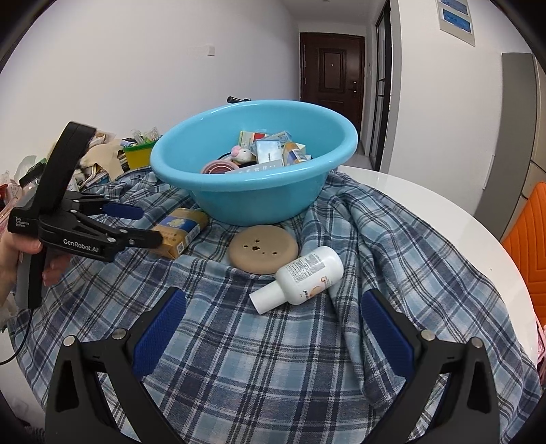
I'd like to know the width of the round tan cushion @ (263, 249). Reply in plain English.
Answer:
Maybe 8 cm.
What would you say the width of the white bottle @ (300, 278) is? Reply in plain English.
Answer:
I'd estimate 4 cm.
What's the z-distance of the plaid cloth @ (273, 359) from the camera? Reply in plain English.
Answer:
Maybe 15 cm.
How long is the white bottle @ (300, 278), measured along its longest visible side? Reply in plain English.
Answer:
I'd put the white bottle @ (300, 278) at 9 cm.
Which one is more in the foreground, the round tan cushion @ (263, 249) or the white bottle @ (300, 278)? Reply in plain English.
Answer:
The closer one is the white bottle.
